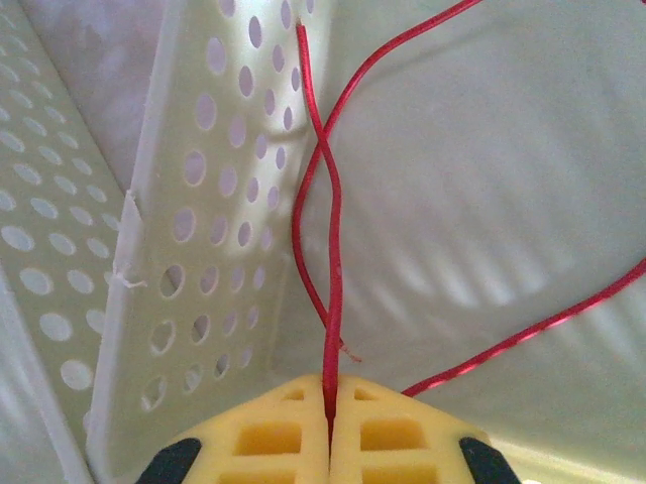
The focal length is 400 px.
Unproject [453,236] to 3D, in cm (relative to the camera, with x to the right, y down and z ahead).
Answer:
(4.8, -0.4, 14.7)

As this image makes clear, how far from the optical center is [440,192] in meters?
0.15

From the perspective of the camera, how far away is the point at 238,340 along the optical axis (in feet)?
0.46

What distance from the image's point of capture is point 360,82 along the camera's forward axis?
0.521 ft

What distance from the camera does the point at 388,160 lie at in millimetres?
155

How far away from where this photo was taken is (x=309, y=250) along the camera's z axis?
0.531 ft

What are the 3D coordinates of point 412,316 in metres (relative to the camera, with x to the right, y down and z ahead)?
(0.034, 0.026, 0.150)

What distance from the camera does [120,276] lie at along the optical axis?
0.08 metres

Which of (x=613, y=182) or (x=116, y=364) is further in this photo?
(x=613, y=182)

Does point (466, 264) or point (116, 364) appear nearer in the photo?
point (116, 364)

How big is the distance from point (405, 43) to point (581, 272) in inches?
4.21

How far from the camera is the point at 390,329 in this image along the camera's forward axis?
0.499ft

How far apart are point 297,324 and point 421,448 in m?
0.10

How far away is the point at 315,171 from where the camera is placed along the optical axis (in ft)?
0.53

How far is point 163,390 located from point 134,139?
130 millimetres

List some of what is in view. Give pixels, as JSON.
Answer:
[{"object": "basket wall", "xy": [202, 202]}]

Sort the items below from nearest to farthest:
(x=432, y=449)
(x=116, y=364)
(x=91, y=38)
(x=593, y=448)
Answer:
(x=432, y=449), (x=116, y=364), (x=593, y=448), (x=91, y=38)

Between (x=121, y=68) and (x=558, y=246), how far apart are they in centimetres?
20.7
